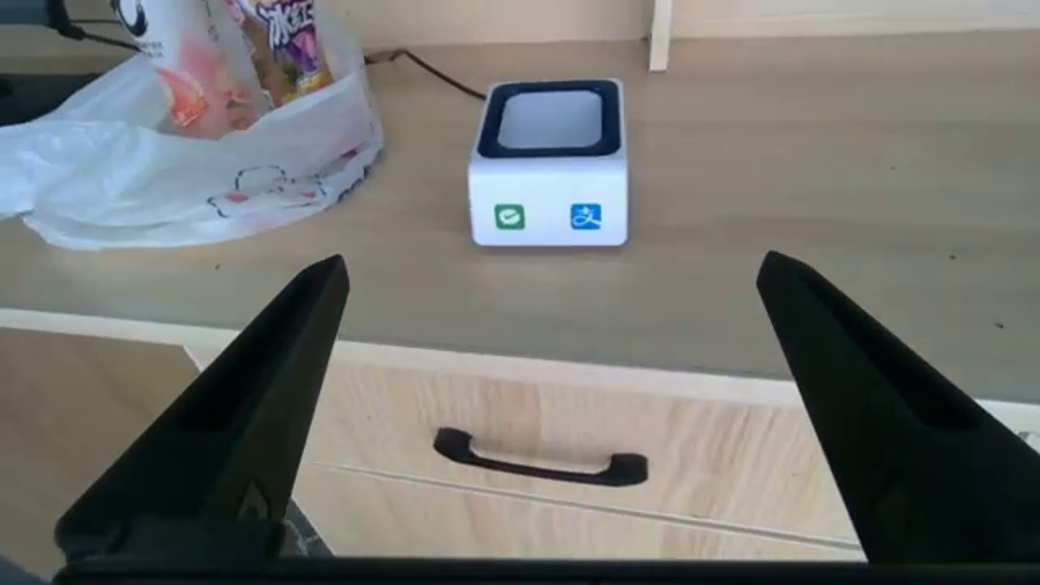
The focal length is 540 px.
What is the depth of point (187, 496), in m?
0.064
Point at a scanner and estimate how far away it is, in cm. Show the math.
Pixel: (550, 163)
Opposite edges: (470, 162), (626, 162)
Size in the image = 626 - 470 = 156 px
Actual size ≈ 9.6 cm
Depth = focal length × actual size / size in the image = 540 × 9.6 / 156 = 33.2 cm
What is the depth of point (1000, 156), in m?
0.403
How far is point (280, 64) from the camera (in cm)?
40.1
